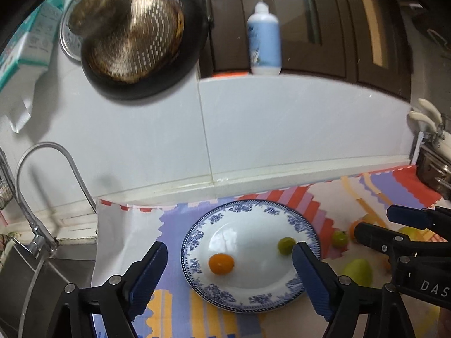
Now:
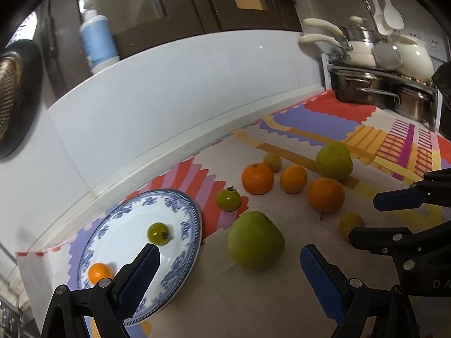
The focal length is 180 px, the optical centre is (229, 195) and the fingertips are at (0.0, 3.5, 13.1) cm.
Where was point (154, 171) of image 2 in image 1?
[275, 184]
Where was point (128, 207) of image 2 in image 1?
[247, 207]
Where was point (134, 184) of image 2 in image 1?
[254, 187]
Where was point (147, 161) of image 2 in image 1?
[273, 172]
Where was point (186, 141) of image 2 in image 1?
[308, 170]
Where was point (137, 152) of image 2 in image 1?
[269, 162]
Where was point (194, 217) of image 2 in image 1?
[316, 243]
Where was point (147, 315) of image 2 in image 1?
[270, 308]
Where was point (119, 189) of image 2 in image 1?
[240, 185]
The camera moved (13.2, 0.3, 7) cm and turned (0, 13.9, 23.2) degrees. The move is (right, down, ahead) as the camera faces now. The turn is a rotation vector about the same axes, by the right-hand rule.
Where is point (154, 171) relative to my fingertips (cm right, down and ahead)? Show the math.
In image 1: (275, 184)
Lens distortion: too large to triangulate
Depth by eye ≈ 31.6 cm
Right of the camera ≈ -14.1 cm
Down from the camera ≈ -4.4 cm
Offset = (right, down, depth) - fingertips = (-14.1, -4.4, 31.6) - (0.0, 3.5, 13.1) = (-14.1, -7.9, 18.5) cm
Between the fingers? no
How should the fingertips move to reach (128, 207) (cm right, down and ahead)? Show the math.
In image 1: (247, 207)
Lens distortion: too large to triangulate
Depth by eye ≈ 27.3 cm
Right of the camera ≈ -17.4 cm
Down from the camera ≈ 2.1 cm
Offset = (right, down, depth) - fingertips = (-17.4, 2.1, 27.3) - (0.0, 3.5, 13.1) = (-17.4, -1.4, 14.2) cm
Between the fingers? no
